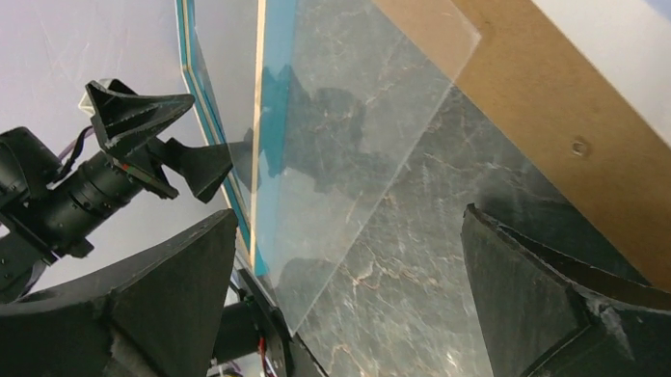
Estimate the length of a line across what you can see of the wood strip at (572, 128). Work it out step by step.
True size ≈ 2.9 cm
Edges: (536, 164), (614, 89)
Size in pixels = √((614 - 536)² + (164 - 89)²) = 108 px
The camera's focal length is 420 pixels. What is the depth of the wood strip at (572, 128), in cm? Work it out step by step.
Distance from the camera = focal length · true size / size in pixels = 420 · 2.9 / 108 = 11.3 cm
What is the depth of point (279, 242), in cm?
38.4
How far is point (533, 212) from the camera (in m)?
0.127
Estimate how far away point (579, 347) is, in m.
0.072
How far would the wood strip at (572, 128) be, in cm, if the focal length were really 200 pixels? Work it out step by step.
Distance from the camera = focal length · true size / size in pixels = 200 · 2.9 / 108 = 5.4 cm
